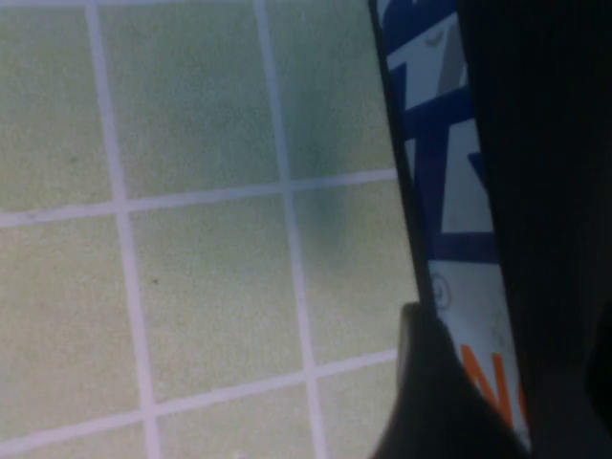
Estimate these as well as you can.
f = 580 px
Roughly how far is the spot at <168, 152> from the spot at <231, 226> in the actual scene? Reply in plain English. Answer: Looks like 0.9 inches.
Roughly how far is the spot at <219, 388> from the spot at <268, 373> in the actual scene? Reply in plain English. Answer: Looks like 0.5 inches.
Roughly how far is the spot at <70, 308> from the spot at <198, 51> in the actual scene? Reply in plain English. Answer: Looks like 2.7 inches.
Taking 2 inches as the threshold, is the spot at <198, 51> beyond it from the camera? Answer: yes
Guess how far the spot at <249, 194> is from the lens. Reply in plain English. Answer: Roughly 5.8 inches from the viewpoint.
